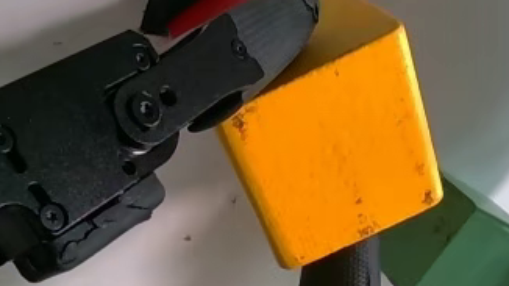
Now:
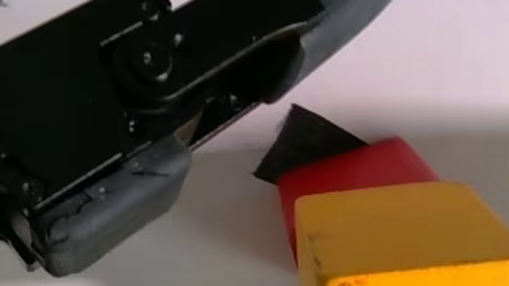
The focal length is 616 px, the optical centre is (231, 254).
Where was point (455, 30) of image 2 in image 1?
out of view
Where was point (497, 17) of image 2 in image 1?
out of view
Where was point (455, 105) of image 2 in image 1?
out of view
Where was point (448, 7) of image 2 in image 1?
out of view
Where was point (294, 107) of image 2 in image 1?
out of view
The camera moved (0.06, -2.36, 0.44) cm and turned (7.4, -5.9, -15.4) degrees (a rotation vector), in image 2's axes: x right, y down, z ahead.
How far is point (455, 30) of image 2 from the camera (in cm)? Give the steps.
In image 1: out of view, so can't triangulate
Depth by eye ≈ 19.5 cm
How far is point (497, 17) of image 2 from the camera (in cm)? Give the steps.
In image 1: out of view, so can't triangulate
Depth by eye ≈ 19.4 cm
